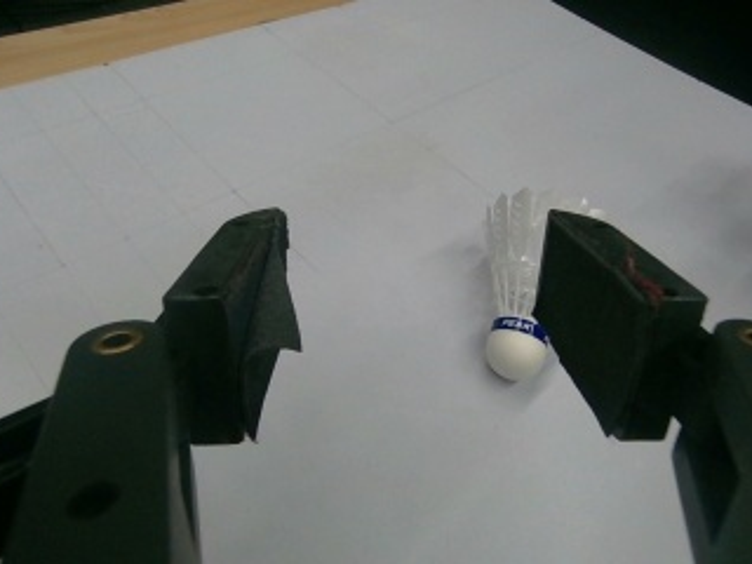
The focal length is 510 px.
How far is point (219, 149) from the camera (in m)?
0.297
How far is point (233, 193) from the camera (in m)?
0.276
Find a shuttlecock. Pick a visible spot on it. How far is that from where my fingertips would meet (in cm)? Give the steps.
Where the fingertips would meet: at (411, 260), depth ≈ 10.8 cm
Shuttlecock: at (518, 346), depth ≈ 21.3 cm
Ahead = object depth - fingertip depth = 21.3 - 10.8 = 10.5 cm
Right of the fingertips ≈ 4.9 cm
Down from the fingertips ≈ 3.1 cm
Distance = √(ahead² + right² + down²) = √(10.5² + 4.9² + 3.1²) = 12.0 cm
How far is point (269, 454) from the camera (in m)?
0.192
